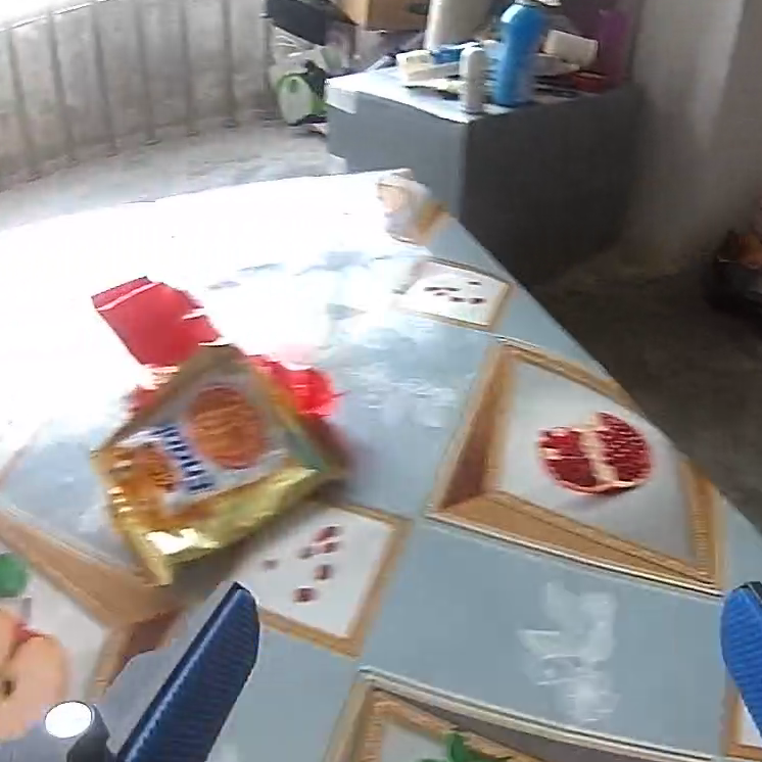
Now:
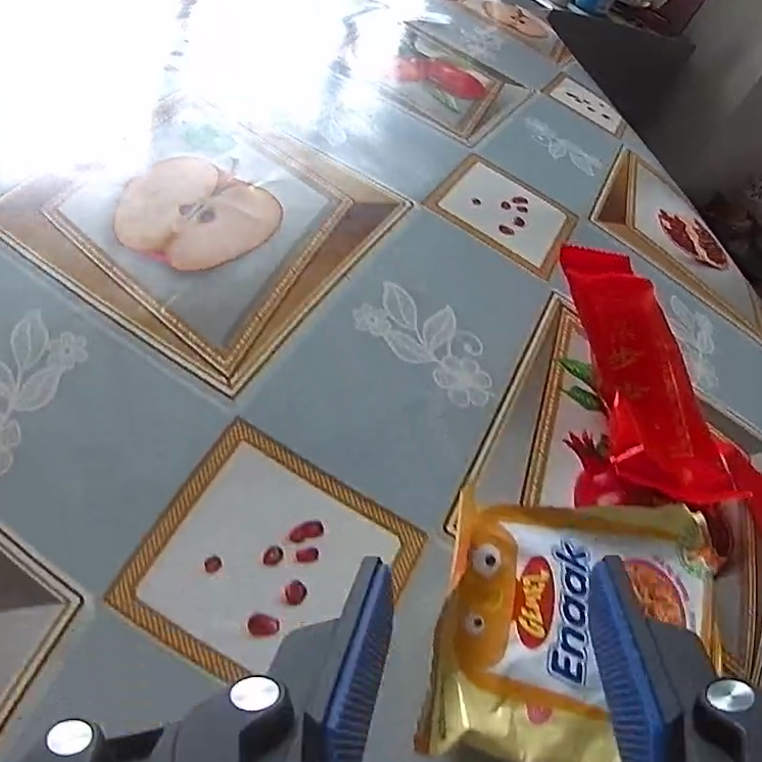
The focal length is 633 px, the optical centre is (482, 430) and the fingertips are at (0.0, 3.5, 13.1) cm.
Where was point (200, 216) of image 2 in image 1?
[4, 687]
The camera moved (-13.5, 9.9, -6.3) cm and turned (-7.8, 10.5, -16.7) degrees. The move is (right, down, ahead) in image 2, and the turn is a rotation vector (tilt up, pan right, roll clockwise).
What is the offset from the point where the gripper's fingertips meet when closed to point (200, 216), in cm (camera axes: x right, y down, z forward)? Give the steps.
Same point in image 1: (4, 687)
Lens distortion: too large to triangulate
Estimated depth ~ 21.5 cm
Right of the camera ~ -10.8 cm
Down from the camera ~ -8.2 cm
From the fingertips = (right, down, depth) - fingertips = (-10.8, -8.2, 21.5) - (0.0, 3.5, 13.1) = (-10.8, -11.7, 8.4) cm
Is that point where the fingertips would close? no
